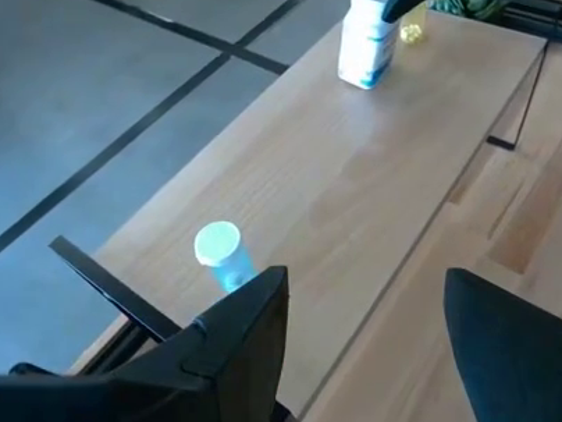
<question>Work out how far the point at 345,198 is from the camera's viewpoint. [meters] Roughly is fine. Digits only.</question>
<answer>0.33</answer>
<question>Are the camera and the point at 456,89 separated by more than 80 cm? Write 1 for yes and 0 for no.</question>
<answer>0</answer>
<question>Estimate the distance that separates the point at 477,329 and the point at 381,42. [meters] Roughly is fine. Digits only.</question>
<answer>0.32</answer>
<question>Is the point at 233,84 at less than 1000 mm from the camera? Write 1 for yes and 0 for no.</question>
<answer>0</answer>
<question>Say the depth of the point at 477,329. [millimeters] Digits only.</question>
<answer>84</answer>
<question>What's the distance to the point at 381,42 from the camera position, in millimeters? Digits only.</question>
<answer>354</answer>
